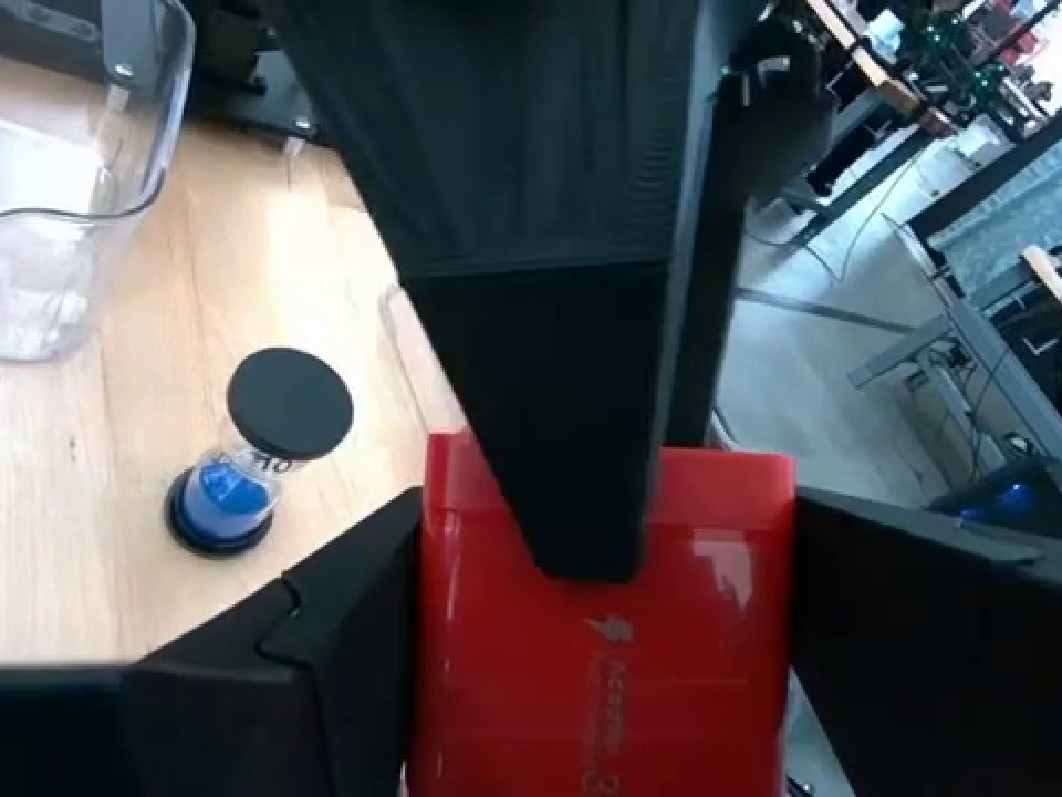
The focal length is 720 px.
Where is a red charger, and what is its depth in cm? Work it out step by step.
Pixel: (602, 689)
Edges: (421, 614), (787, 635)
Size in pixels = √((787 − 421)² + (635 − 614)²) = 367 px
Physical size ≈ 4.4 cm
Distance from the camera = focal length × physical size / size in pixels = 720 × 4.4 / 367 = 8.6 cm
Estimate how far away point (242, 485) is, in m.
0.307
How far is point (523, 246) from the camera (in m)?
0.071
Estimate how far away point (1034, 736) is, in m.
0.053
